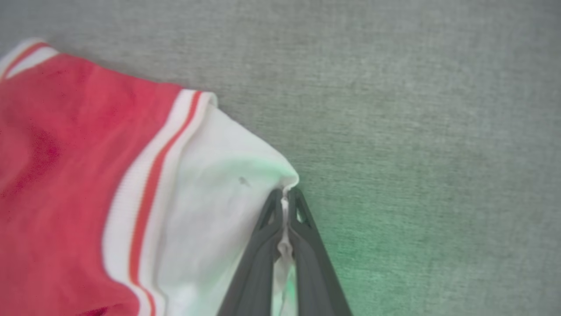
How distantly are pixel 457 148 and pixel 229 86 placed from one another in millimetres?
112

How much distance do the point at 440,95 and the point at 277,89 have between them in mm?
76

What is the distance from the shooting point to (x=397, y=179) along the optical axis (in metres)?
0.101

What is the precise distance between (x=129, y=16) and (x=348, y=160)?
0.138 meters

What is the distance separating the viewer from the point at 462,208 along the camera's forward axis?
9.9cm

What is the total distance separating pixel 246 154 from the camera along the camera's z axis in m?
0.091

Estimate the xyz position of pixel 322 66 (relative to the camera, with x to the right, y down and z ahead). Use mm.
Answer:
(20, -43, 103)

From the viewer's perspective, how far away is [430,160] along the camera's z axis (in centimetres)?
10.0

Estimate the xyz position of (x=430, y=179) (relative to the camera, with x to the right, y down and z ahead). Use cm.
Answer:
(7.0, 1.0, 10.0)

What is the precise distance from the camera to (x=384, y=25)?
10.0 cm

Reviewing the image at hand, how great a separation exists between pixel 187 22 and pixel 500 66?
6.02 inches

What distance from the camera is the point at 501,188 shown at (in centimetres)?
9.8

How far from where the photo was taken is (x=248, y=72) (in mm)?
106

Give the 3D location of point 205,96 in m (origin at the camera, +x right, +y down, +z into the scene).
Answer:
(-0.032, -0.026, 0.092)

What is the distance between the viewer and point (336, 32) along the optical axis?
10.2 cm

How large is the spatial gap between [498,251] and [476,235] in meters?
0.014

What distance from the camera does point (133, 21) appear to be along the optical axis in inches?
4.44
